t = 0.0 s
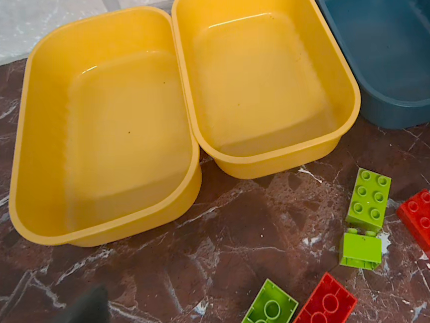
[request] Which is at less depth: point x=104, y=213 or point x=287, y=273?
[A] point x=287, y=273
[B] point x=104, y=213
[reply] [A] point x=287, y=273
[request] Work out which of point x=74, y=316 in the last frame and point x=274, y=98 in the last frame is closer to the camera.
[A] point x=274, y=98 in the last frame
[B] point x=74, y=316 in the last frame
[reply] [B] point x=74, y=316 in the last frame
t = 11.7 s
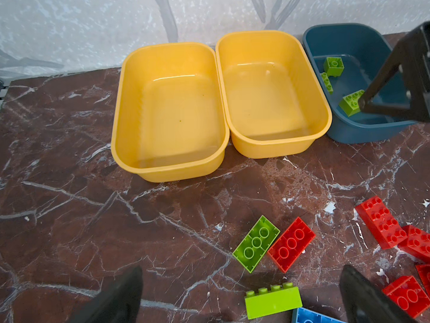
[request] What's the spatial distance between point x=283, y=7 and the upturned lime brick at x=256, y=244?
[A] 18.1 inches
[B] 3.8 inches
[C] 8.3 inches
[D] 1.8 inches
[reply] [A] 18.1 inches
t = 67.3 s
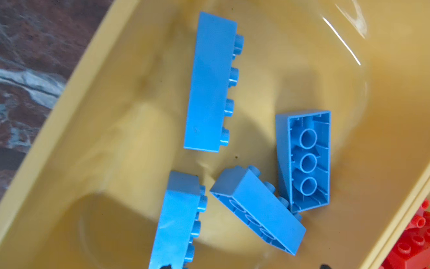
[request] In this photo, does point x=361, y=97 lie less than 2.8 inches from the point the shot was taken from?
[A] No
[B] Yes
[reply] [A] No
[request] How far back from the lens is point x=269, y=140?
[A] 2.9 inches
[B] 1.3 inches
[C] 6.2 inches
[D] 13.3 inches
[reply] [C] 6.2 inches
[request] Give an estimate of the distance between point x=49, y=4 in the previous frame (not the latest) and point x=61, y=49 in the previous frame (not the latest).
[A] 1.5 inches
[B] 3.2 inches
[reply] [B] 3.2 inches
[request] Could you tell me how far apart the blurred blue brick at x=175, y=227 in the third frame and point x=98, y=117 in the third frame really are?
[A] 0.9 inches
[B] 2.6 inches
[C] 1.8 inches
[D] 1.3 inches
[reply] [B] 2.6 inches
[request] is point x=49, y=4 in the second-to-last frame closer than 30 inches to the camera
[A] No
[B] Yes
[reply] [B] Yes
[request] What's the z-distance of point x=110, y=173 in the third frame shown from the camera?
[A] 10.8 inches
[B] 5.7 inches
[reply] [B] 5.7 inches
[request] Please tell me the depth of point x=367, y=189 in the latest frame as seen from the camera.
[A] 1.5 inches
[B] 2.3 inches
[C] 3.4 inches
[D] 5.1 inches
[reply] [D] 5.1 inches
